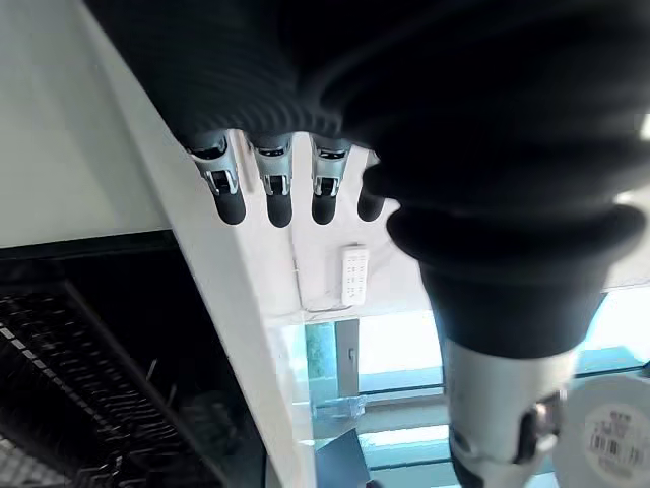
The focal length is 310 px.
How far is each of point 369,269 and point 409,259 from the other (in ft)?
0.398

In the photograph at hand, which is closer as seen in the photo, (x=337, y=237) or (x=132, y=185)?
(x=132, y=185)

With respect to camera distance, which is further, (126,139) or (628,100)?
(126,139)

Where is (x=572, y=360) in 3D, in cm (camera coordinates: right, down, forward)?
(4.8, 2.2, 6.2)

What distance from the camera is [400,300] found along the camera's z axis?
1001mm

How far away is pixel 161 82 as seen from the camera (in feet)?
0.236

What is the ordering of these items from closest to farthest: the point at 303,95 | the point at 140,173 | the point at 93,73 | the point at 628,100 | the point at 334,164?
the point at 628,100 → the point at 303,95 → the point at 93,73 → the point at 140,173 → the point at 334,164

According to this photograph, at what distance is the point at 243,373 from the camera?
0.231 metres

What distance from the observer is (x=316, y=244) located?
81.2 cm

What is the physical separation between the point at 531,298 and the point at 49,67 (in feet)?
0.583

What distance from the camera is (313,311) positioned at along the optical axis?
98.9 centimetres

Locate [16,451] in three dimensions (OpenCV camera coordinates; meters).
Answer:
(-0.418, 0.261, 0.389)

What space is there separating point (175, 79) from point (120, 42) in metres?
0.012

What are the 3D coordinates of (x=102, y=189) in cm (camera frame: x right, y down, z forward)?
(-11.5, -3.2, 15.2)

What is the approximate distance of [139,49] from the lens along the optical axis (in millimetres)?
63

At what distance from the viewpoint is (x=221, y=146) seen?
0.116 m

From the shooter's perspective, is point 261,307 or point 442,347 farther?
point 261,307

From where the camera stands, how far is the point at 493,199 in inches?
2.00

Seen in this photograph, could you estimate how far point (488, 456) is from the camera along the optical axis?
72 mm

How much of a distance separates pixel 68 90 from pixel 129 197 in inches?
1.97

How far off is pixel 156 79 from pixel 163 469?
0.577 m

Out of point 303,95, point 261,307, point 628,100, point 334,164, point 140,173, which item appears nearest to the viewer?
point 628,100

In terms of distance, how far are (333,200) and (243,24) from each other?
0.144 meters
